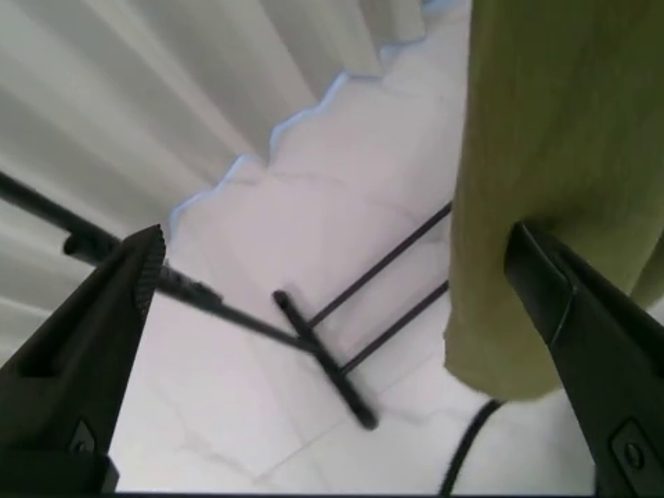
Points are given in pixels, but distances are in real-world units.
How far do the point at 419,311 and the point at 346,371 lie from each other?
8.60 inches

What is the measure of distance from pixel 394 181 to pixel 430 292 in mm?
314

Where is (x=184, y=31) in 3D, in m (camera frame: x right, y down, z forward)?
(-0.334, -0.494, 0.992)

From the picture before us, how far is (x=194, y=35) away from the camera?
3.333ft

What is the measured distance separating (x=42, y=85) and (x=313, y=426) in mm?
963

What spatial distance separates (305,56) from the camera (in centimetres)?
122.3

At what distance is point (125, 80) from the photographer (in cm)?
100.2

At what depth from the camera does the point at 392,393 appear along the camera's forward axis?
1.011 m

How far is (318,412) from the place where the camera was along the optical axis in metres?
1.043

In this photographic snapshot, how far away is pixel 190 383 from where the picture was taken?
117.0 cm

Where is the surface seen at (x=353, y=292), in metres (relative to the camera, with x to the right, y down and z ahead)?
(0.050, 0.108, 1.115)

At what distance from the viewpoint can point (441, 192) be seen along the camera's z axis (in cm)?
114.4

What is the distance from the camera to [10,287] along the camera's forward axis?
1.175m

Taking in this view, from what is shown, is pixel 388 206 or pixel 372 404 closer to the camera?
pixel 372 404

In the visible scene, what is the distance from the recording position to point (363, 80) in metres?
1.351

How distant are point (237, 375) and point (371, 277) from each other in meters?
0.426

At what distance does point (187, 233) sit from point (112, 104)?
0.451 metres

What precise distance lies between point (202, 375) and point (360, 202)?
622 millimetres

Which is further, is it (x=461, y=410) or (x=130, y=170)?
(x=130, y=170)

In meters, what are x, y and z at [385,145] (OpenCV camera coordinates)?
(0.143, -0.282, 1.247)
